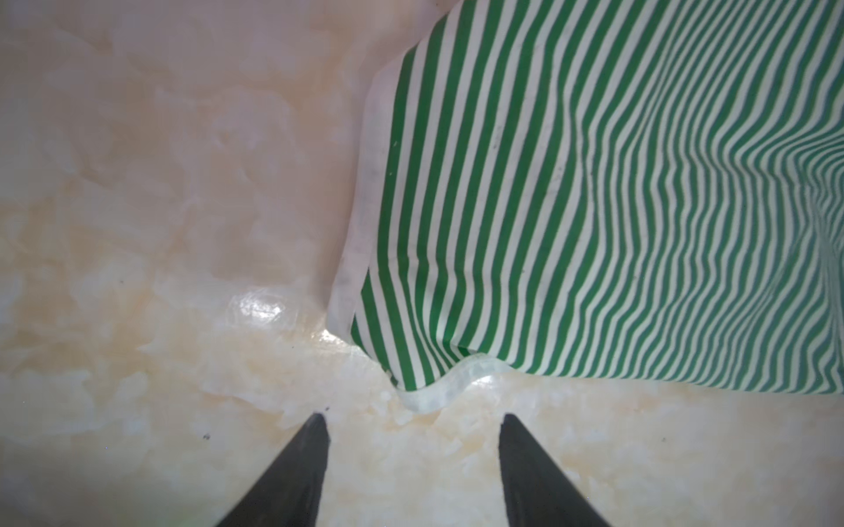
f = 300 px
To line the gripper up with the fabric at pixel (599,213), it should move 0.10m to the right and 0.04m up.
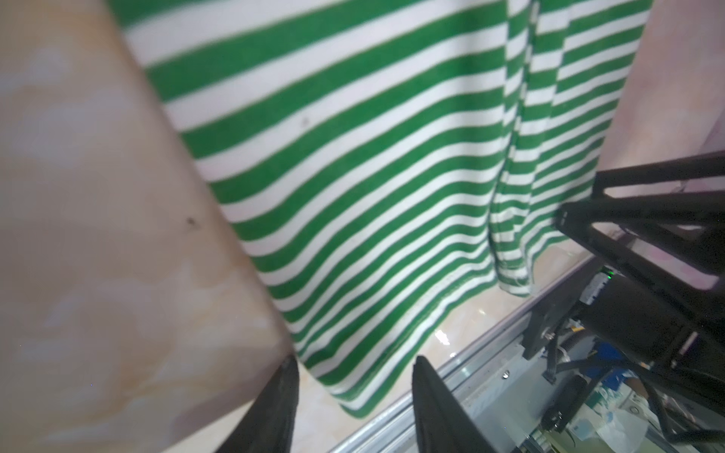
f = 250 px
To line the gripper up with the striped cloth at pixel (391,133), it should move 0.01m to the right and 0.08m up.
